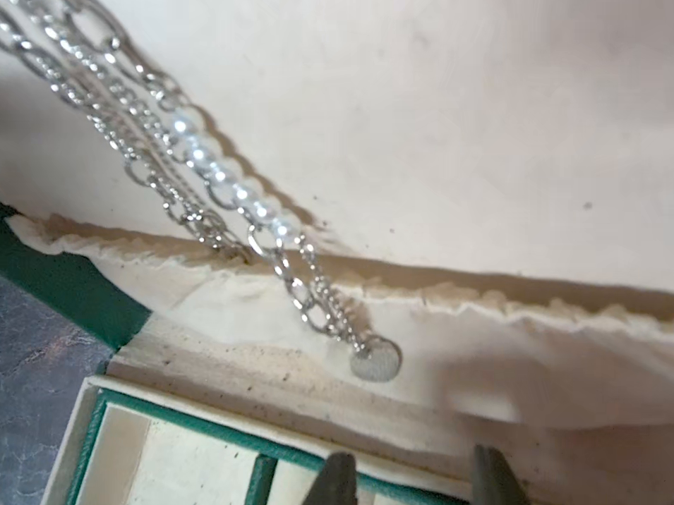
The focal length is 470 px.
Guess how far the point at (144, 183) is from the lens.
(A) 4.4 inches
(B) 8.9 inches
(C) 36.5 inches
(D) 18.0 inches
A
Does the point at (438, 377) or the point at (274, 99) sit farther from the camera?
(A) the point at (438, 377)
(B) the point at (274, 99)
A
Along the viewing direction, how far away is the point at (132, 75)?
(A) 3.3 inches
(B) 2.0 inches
A
